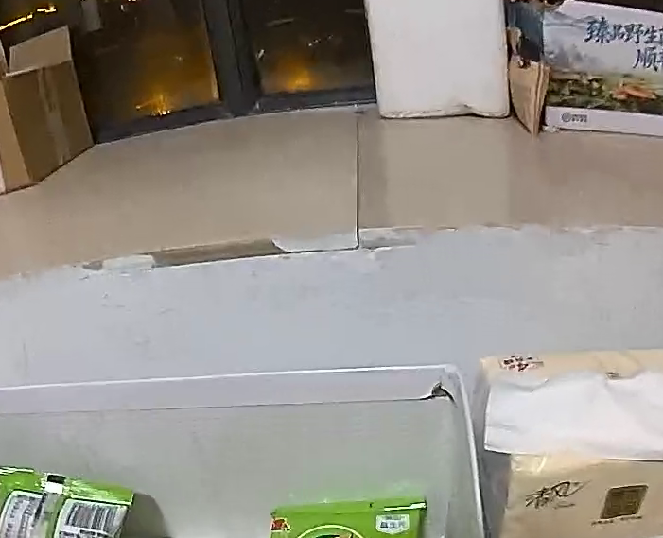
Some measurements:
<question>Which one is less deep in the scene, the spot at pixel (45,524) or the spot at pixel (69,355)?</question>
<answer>The spot at pixel (45,524).</answer>
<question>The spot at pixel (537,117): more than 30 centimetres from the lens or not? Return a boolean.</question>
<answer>True</answer>
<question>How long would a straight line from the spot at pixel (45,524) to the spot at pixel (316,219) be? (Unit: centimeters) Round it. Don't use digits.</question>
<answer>Twenty-six centimetres.</answer>
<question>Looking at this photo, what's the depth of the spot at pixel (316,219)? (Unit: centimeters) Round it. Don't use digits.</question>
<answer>Forty-one centimetres.</answer>
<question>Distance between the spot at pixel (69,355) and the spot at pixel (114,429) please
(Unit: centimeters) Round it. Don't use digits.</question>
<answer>Seventeen centimetres.</answer>
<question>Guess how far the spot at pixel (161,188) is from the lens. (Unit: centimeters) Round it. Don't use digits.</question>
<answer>Fifty-five centimetres.</answer>
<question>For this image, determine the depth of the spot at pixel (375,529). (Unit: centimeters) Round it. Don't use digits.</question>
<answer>Twenty-six centimetres.</answer>
